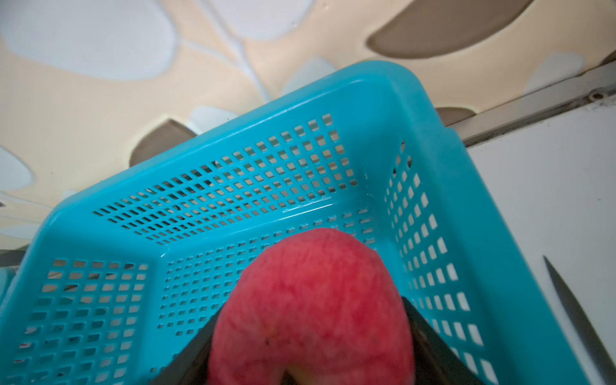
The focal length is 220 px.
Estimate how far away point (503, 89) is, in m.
0.191
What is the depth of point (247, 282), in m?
0.074
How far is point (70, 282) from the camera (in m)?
0.201
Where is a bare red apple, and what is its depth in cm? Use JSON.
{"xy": [313, 318], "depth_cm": 6.4}
